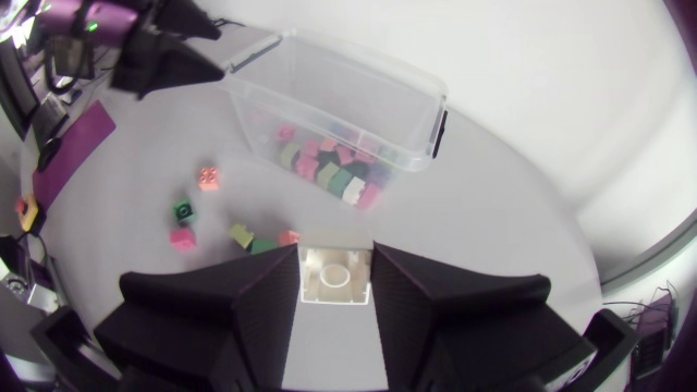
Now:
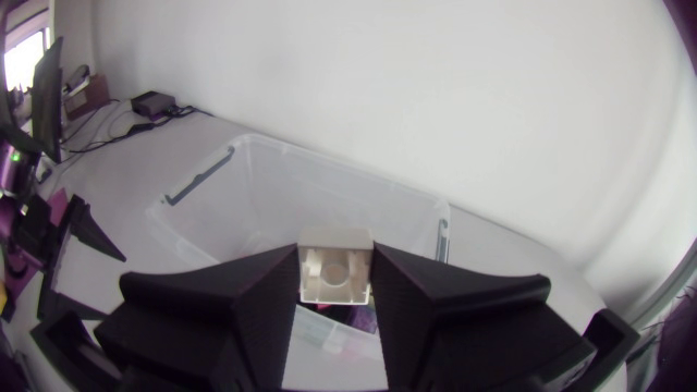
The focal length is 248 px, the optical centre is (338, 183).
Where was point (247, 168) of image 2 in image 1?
[290, 53]
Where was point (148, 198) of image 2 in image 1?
[189, 91]
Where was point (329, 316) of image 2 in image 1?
[348, 170]
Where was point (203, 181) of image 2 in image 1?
[256, 58]
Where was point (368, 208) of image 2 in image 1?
[386, 86]
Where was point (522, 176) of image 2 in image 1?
[522, 100]
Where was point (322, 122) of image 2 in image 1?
[350, 31]
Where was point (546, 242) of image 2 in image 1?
[541, 169]
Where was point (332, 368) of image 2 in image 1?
[347, 218]
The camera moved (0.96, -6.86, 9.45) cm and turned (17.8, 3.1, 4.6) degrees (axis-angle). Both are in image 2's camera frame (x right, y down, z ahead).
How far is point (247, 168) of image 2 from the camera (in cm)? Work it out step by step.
Match in image 1: (290, 53)
Lens distortion: too large to triangulate
Depth by eye: about 33.1 cm
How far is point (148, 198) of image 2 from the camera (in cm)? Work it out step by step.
Match in image 1: (189, 91)
Lens distortion: too large to triangulate
Depth by eye: about 42.4 cm
